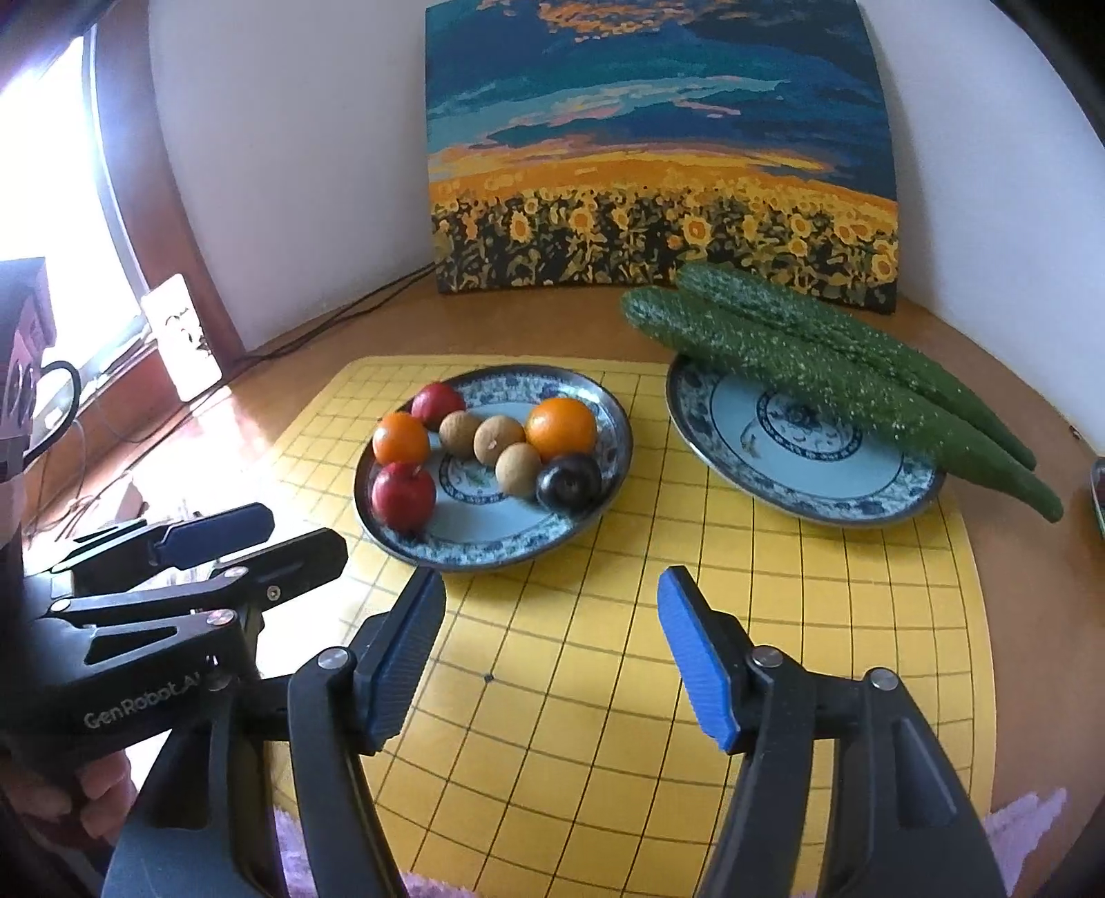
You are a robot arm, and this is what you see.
- Tell me the width of the dark plum in the real world.
Options: 3 centimeters | 6 centimeters
- 3 centimeters
- Out of the yellow grid mat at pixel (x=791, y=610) and the blue-patterned plate, which is closer in?
Options: the blue-patterned plate | the yellow grid mat
- the yellow grid mat
- Which is closer: the sunflower painting, the dark plum?
Options: the dark plum | the sunflower painting
- the dark plum
